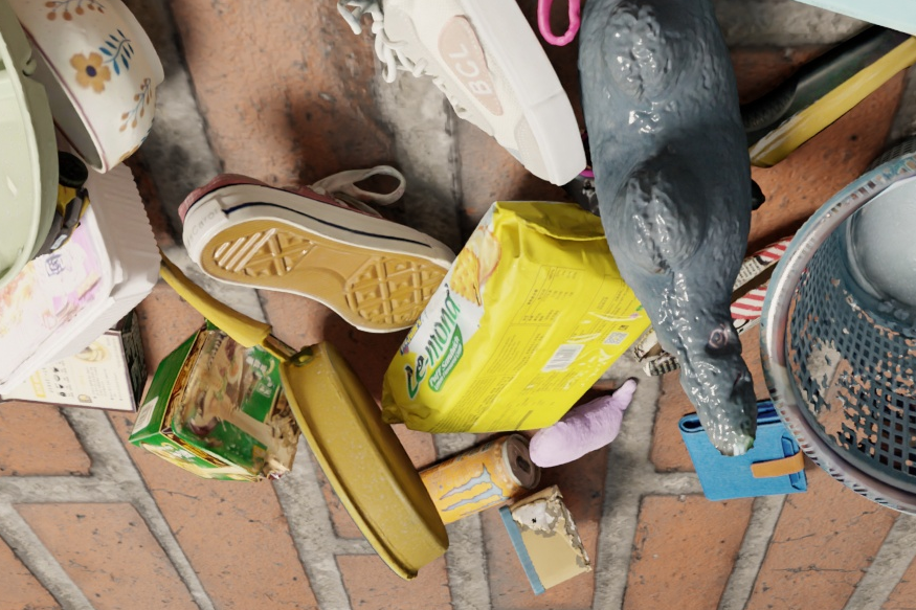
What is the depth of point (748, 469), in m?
0.900
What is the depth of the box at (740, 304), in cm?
70.8
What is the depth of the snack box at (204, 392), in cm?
79.8
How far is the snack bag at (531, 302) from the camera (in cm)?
71.7
